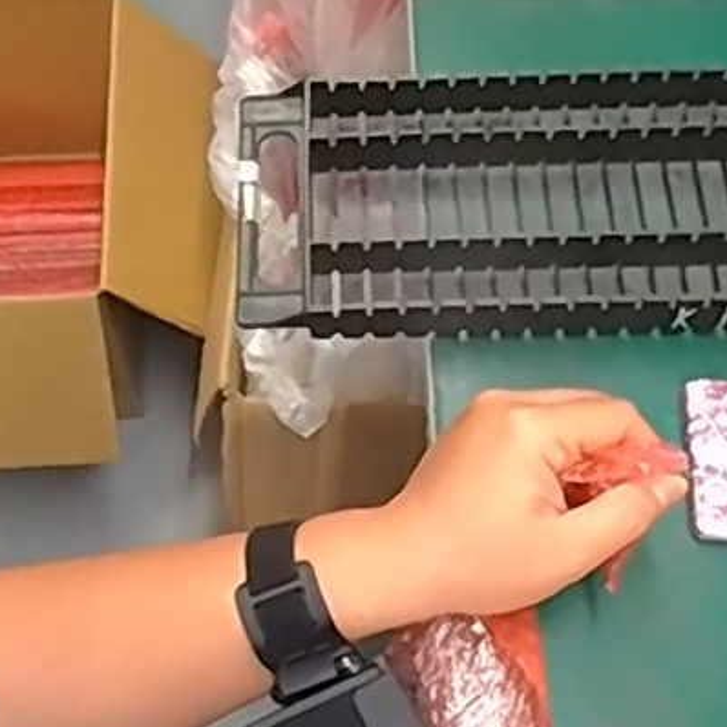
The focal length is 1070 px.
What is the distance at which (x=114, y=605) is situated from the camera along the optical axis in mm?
448

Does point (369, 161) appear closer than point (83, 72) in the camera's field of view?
Yes

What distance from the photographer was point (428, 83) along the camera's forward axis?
0.562 m

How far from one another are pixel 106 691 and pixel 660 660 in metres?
0.239

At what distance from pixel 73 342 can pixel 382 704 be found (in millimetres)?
711

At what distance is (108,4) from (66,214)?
0.256 m

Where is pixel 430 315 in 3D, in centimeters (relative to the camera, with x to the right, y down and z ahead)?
(3.0, -2.2, 50.9)

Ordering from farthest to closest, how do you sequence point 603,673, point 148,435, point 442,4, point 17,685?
point 148,435, point 442,4, point 603,673, point 17,685

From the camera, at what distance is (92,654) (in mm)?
437

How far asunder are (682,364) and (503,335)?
86 millimetres

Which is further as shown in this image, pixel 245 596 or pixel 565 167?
pixel 565 167

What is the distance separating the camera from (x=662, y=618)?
18.92 inches

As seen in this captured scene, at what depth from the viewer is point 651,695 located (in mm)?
470

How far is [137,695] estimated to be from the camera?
0.440 meters

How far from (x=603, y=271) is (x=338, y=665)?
235 mm

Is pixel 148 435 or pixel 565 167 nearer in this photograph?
pixel 565 167

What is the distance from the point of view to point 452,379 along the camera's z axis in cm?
53.0

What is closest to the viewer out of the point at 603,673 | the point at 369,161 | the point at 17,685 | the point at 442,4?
the point at 17,685

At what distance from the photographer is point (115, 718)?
44.2 centimetres

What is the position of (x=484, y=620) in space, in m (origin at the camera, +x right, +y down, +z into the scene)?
(0.050, 0.109, 0.456)

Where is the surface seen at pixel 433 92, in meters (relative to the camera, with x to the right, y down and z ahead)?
(0.035, -0.142, 0.567)

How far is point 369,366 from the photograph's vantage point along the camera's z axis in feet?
2.915

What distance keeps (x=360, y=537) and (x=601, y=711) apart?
132 mm
